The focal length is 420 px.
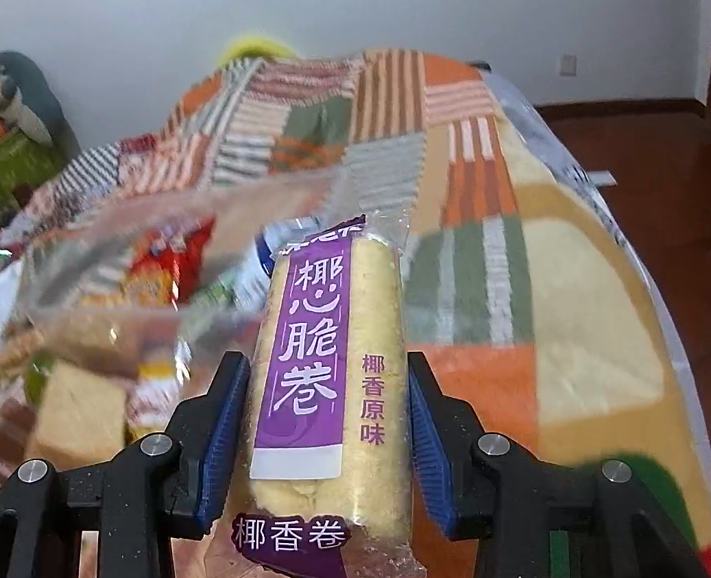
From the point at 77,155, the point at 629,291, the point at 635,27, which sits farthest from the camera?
the point at 77,155

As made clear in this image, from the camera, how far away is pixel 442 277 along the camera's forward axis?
293 mm

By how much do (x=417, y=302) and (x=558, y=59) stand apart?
1.70m

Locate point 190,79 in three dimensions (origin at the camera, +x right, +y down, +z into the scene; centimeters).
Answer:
(-63.7, -81.9, 143.1)

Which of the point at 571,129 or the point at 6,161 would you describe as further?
the point at 571,129

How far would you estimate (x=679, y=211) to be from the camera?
1.11 metres

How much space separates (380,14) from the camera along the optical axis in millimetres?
1316

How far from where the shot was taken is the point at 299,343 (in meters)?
0.11

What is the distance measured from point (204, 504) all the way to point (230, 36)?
1.65m

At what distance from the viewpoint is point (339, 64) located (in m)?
0.75

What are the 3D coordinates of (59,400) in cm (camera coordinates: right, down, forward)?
(-17.9, 7.2, 20.7)

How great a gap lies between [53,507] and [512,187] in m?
0.40

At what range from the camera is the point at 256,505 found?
85 millimetres

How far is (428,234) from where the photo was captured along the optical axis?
35.2 centimetres

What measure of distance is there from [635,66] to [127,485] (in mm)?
2170

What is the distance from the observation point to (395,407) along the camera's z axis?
0.10 metres

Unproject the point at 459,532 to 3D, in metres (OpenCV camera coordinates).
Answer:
(0.020, 0.044, 0.067)

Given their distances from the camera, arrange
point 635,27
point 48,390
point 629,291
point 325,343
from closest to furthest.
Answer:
point 325,343 → point 48,390 → point 629,291 → point 635,27

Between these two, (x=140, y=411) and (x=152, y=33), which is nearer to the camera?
(x=140, y=411)

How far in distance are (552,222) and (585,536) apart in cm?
28.7

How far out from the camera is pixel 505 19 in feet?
4.35

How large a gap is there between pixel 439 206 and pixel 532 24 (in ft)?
4.83
